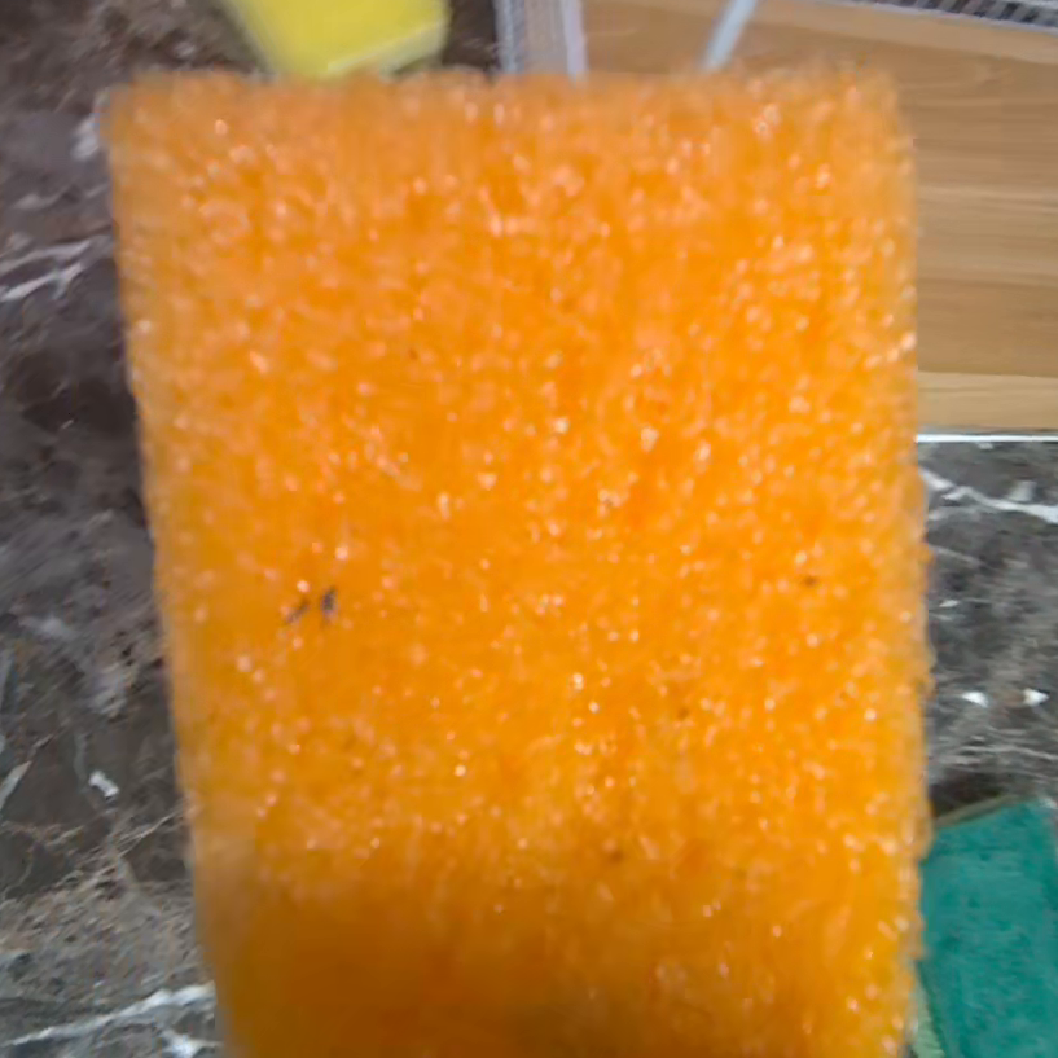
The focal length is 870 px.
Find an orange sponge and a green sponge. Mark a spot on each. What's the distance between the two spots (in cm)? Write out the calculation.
Orange sponge: pixel (522, 329), depth ≈ 6.7 cm
Green sponge: pixel (1014, 1026), depth ≈ 30.8 cm
Offset across the image ≈ 22.2 cm
Depth offset = 30.8 - 6.7 = 24.1 cm
Straight-line distance = √(offset across the image² + depth offset²) = √(22.2² + 24.1²) = 32.8 cm
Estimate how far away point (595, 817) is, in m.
0.070
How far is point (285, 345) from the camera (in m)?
0.065
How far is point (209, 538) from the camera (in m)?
0.065
